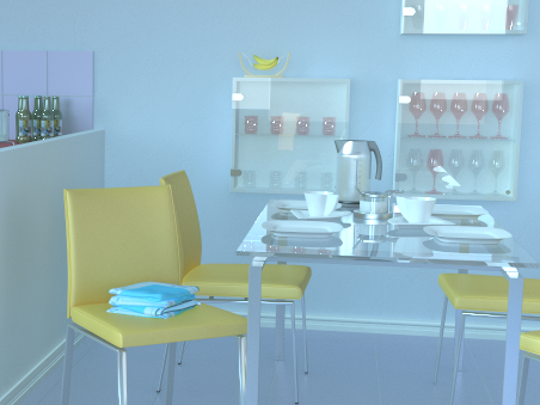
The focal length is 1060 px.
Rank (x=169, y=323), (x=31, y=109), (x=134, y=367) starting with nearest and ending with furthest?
(x=169, y=323)
(x=134, y=367)
(x=31, y=109)

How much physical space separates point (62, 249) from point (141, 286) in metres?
0.89

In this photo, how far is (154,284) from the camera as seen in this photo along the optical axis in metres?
2.98

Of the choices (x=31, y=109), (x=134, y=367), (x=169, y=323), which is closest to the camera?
(x=169, y=323)

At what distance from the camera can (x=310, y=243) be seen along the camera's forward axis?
2.84m

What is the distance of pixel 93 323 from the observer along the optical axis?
9.24 ft

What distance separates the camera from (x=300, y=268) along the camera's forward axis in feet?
11.9

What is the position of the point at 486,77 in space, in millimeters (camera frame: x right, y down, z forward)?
(828, -482, 4233)

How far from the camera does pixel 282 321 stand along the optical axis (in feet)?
12.7

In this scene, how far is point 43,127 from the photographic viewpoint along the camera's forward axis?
13.5 feet

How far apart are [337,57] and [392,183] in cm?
54

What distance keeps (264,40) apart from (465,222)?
1.33 meters

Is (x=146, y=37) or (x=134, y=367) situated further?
(x=146, y=37)

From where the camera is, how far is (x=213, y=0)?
4273 mm

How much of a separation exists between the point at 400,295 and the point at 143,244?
1.55 m

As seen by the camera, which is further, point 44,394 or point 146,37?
point 146,37

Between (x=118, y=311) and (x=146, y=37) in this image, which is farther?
(x=146, y=37)

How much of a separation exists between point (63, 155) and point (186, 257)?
614mm

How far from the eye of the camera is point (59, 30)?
14.2 ft

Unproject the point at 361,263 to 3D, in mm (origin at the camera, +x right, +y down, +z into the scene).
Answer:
(230, 156, 2744)

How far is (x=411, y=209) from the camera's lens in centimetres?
319

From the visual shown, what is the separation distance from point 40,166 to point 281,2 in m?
1.33

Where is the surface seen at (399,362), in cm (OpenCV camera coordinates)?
(47, 58, 393)
